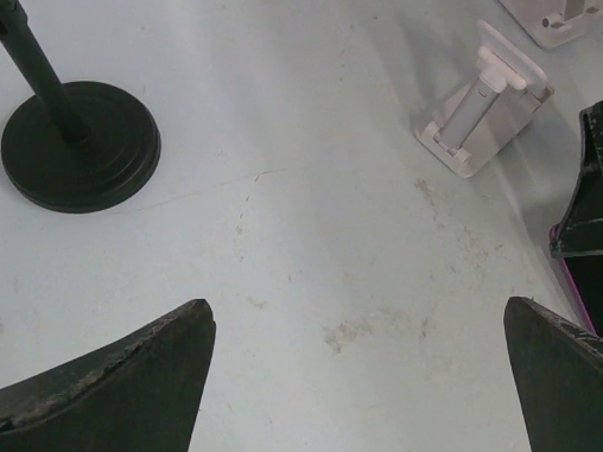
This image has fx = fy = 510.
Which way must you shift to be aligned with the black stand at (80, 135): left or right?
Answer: left
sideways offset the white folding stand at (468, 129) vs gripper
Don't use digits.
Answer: right by nine centimetres
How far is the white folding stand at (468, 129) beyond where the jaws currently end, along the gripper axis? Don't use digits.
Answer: twenty-five centimetres
